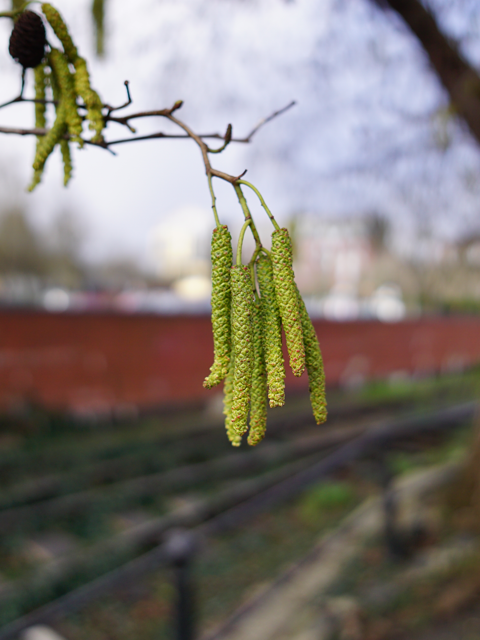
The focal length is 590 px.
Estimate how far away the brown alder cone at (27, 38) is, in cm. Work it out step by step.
Opposite edges: (32, 11), (23, 66)
True span ≈ 2.5 cm
Span in the image = √((32 - 23)² + (66 - 11)²) = 56 px
Depth = focal length × true span / span in the image = 590 × 2.5 / 56 = 26.3 cm
